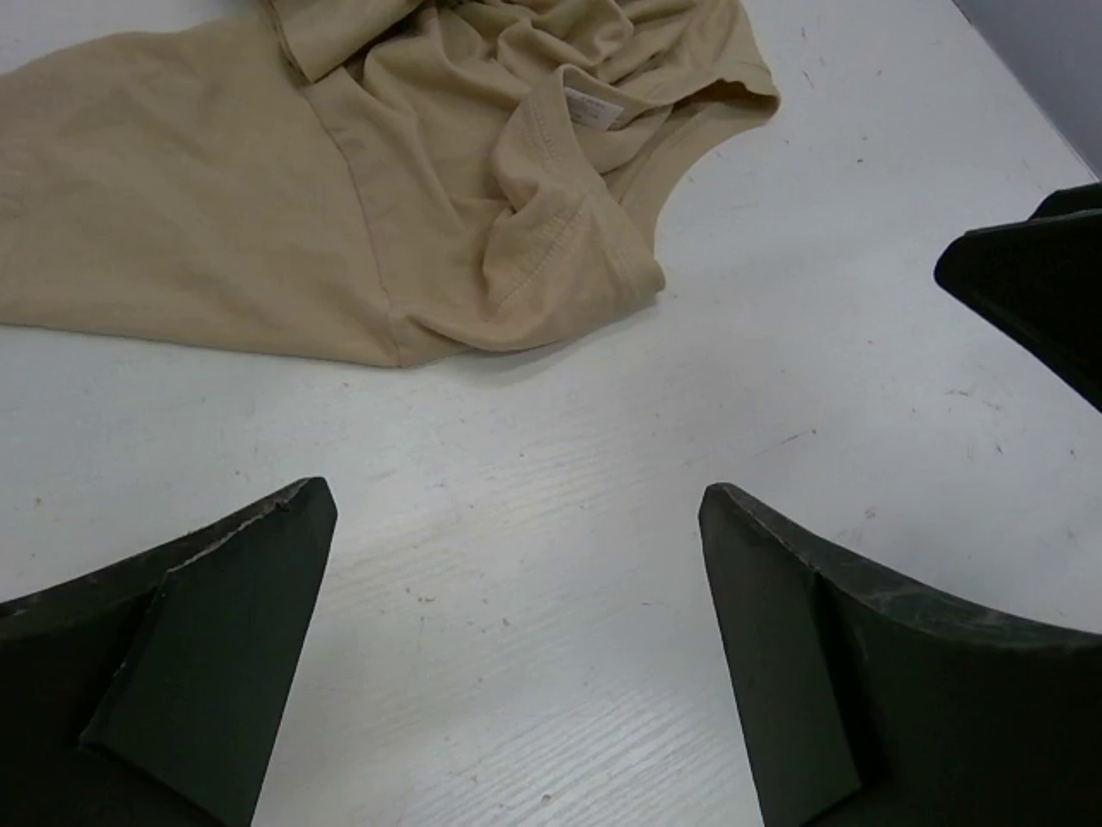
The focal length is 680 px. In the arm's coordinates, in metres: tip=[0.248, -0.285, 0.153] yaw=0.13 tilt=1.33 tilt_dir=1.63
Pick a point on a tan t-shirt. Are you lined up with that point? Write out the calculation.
Tan t-shirt: at (376, 181)
Where the gripper would land if it went straight down: (432, 601)
Error right in the image ≈ -0.043 m
Error up in the image ≈ 0.200 m
Image right, in the arm's axes = (cos(yaw), sin(yaw)) = (cos(0.13), sin(0.13)) = (0.992, 0.130)
Image up, in the arm's axes = (-sin(yaw), cos(yaw)) = (-0.130, 0.992)
Move = error right * image right + error up * image up = -0.043 * (0.992, 0.130) + 0.200 * (-0.130, 0.992) = (-0.069, 0.193) m
New position = tip + move = (0.248, -0.285) + (-0.069, 0.193) = (0.179, -0.092) m
Length of the move = sqrt((-0.069)^2 + 0.193^2) = 0.205 m
Lined up (within 0.02 m)? 0.205 >= 0.02, so no
